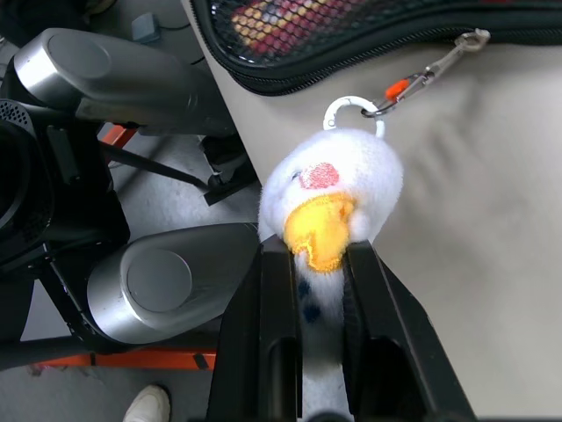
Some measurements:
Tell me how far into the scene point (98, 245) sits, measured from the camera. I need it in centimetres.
30.4cm.
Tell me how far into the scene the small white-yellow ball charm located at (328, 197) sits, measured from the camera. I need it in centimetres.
8.0cm.
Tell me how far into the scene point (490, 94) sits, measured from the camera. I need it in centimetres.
15.3cm.
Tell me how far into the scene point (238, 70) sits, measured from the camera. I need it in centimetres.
15.5cm.
